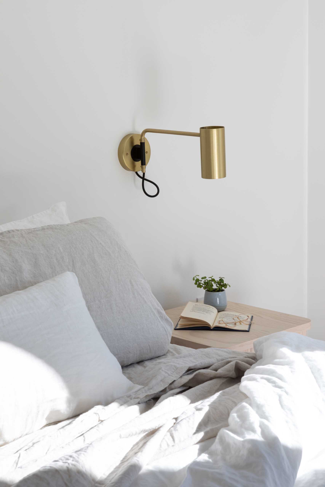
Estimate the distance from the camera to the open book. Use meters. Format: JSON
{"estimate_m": 2.48}
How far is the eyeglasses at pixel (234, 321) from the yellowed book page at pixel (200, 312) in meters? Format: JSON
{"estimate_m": 0.12}
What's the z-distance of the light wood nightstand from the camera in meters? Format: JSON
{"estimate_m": 2.36}
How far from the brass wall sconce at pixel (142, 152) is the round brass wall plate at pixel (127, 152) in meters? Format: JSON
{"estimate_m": 0.05}
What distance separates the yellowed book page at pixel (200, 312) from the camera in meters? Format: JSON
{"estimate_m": 2.50}
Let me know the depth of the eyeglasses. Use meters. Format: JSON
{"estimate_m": 2.49}
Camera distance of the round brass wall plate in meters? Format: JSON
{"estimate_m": 2.53}
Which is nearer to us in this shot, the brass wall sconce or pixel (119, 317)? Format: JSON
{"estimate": "pixel (119, 317)"}
